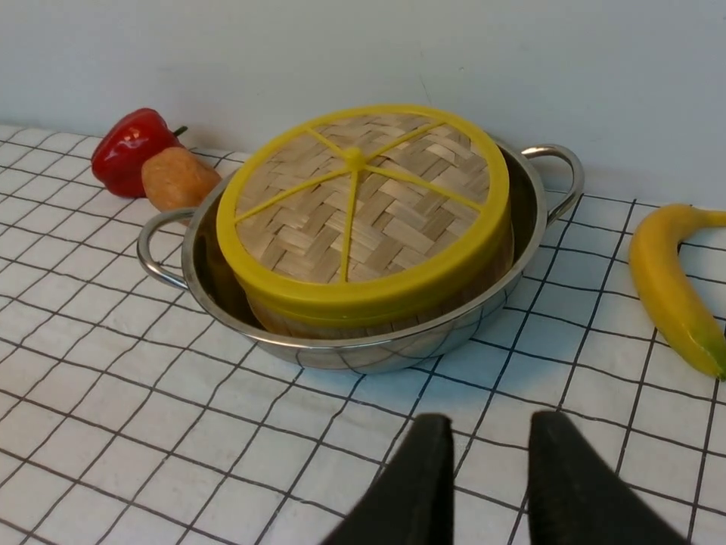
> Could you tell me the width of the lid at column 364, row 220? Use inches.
8.4
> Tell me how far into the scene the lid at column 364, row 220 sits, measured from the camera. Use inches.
18.8
